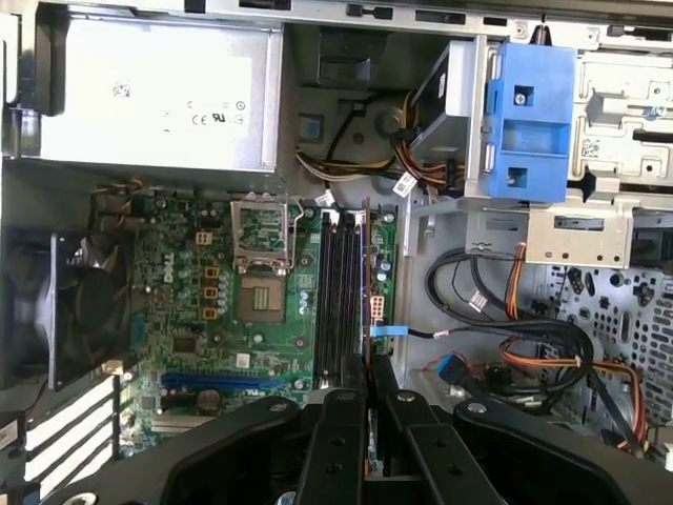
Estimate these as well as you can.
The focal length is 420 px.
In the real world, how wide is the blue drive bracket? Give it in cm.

4.4 cm

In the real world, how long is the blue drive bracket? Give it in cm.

8.2 cm

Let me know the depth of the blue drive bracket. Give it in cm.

22.0 cm

